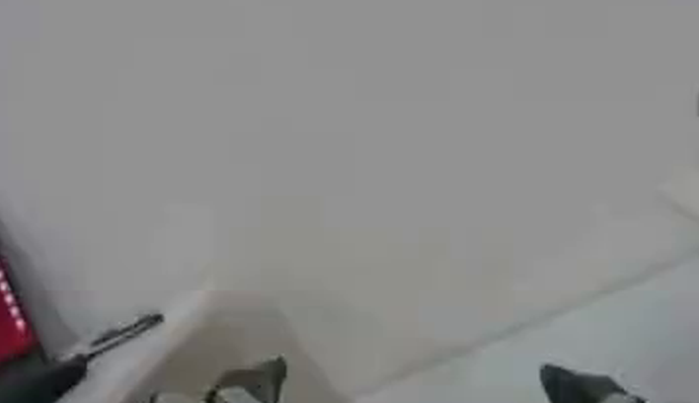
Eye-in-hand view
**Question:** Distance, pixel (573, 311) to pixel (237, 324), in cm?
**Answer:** Best guess: 40.6 cm.

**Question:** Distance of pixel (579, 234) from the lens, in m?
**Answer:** Its depth is about 0.696 m.

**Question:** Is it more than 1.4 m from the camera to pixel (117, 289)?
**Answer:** no

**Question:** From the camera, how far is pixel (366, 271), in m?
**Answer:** 0.766 m.

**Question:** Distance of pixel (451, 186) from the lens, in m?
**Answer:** It's roughly 0.716 m from the lens.

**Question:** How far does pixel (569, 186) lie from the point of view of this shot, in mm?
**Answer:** About 686 mm.

